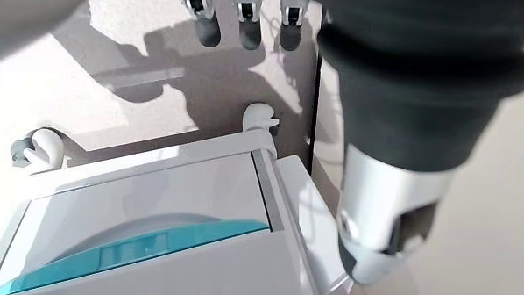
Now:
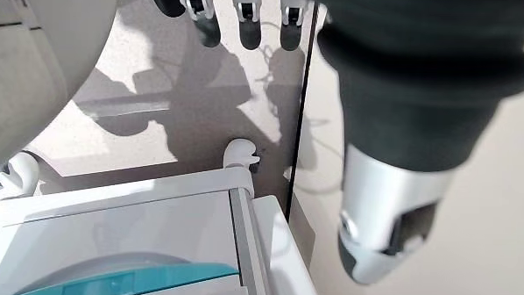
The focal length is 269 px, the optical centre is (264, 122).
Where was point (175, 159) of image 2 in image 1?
[196, 127]
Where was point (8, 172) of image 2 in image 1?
[33, 148]
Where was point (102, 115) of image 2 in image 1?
[117, 86]
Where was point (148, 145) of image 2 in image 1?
[167, 115]
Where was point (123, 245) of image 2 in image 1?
[153, 208]
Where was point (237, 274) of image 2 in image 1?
[267, 228]
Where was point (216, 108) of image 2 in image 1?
[231, 72]
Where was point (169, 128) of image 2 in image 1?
[186, 94]
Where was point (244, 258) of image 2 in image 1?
[273, 213]
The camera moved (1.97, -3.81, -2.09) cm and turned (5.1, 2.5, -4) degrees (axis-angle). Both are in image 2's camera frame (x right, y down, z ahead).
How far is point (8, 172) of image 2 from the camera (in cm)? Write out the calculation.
Match in image 1: (33, 148)
Lens distortion: too large to triangulate
Estimated depth ≈ 65.6 cm
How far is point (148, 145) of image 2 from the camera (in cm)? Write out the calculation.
Match in image 1: (167, 115)
Lens distortion: small
With the camera's turn undone = (167, 115) rotated by (-5.1, -2.5, 4) degrees = (153, 132)
Shift in y = 132 − 145 = -13 px
Pixels from centre = 132 − 122 = 10 px
Depth = (focal length × move down − pixels from centre × move ahead) ÷ shift = (269 × (-3.81) − 10 × (-2.09)) ÷ (-13) = (-1024.89 − (-20.9)) ÷ (-13) = -1003.99 ÷ (-13) = 77.2 cm
